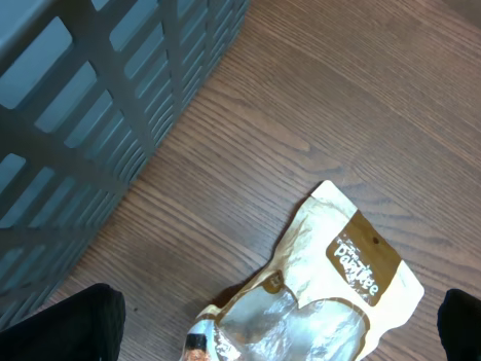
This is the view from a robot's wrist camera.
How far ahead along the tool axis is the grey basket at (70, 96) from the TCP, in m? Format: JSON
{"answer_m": 0.041}
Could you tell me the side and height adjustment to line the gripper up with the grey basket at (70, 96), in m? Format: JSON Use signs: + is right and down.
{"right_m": -0.069, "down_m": -0.051}
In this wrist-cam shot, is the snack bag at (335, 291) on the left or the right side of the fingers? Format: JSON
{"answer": "right"}
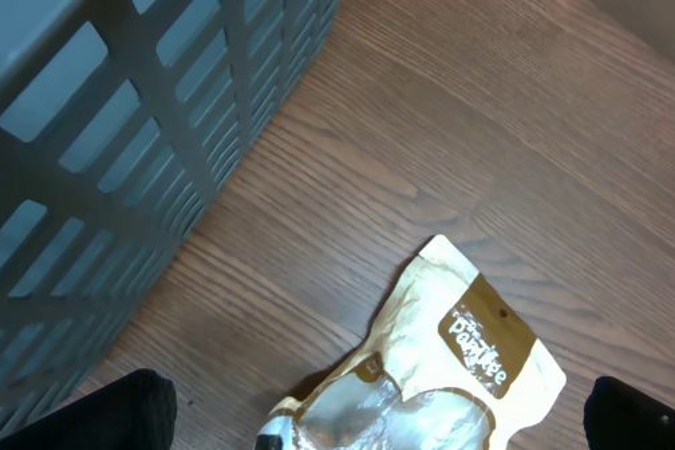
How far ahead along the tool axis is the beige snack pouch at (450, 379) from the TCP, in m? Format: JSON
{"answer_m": 0.152}
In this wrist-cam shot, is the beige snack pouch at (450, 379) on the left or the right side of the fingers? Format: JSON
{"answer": "right"}
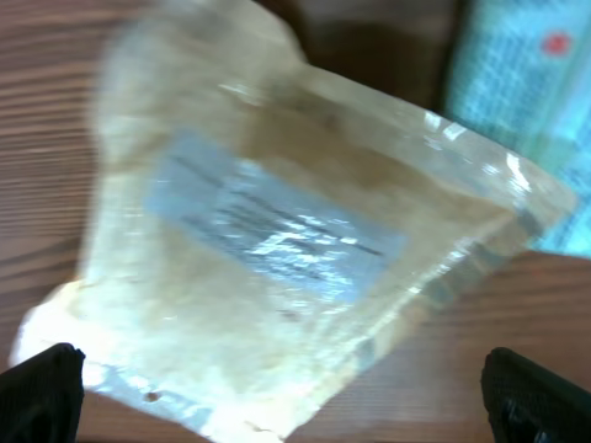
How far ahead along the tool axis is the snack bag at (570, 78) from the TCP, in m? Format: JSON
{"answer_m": 0.058}
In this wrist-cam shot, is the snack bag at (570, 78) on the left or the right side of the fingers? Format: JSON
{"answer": "right"}
